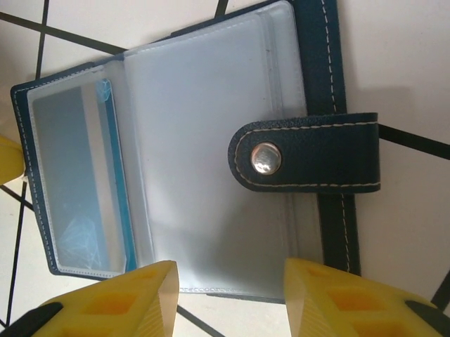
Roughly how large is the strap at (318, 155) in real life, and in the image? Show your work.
True size ≈ 4.2 cm
Edge pixels: (228, 160), (378, 152)
Size in pixels = sqrt((378 - 228)^2 + (160 - 152)^2) = 150 px
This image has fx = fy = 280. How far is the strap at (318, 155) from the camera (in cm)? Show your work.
Distance from the camera = focal length * true size / size in pixels = 280 * 4.2 / 150 = 7.8 cm
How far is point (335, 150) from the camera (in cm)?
7.4
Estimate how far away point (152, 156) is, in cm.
11.1
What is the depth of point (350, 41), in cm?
8.4
